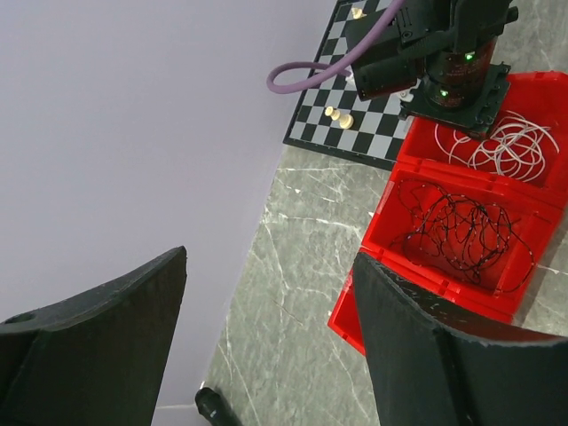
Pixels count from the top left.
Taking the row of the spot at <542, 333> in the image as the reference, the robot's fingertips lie above it.
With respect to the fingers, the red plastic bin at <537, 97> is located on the right.
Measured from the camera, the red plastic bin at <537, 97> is 37.3 cm away.
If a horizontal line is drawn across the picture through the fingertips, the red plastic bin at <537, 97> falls above it.
